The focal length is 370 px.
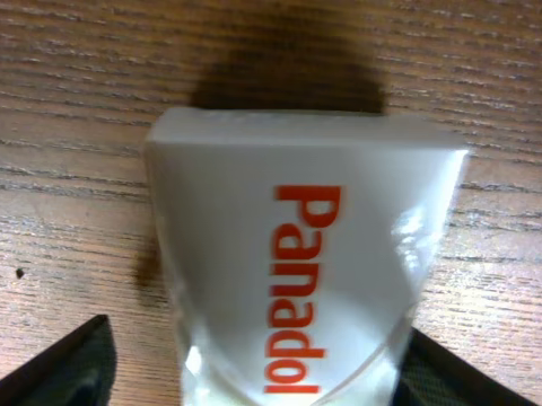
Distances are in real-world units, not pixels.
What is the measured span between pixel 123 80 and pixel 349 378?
8.0 centimetres

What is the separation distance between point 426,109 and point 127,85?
0.069 meters

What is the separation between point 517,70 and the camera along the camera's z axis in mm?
85

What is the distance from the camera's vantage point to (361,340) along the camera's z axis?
71mm

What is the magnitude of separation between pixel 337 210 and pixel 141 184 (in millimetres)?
53

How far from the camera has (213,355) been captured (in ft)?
0.232

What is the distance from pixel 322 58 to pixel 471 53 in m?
0.033

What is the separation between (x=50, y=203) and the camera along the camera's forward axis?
9.1 cm

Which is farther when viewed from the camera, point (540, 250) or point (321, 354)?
point (540, 250)

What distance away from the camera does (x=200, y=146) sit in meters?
0.057

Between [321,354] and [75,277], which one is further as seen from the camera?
[75,277]

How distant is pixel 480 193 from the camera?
0.097 m

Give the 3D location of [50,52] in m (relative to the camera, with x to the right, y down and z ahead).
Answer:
(-0.049, -0.033, 0.077)

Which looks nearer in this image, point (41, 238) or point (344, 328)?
point (344, 328)

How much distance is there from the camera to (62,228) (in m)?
0.095

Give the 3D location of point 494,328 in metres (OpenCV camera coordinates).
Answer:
(0.069, 0.039, 0.117)

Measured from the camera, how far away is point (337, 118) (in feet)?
0.255

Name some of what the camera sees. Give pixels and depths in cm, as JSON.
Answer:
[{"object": "box", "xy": [304, 226], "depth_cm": 6.2}]
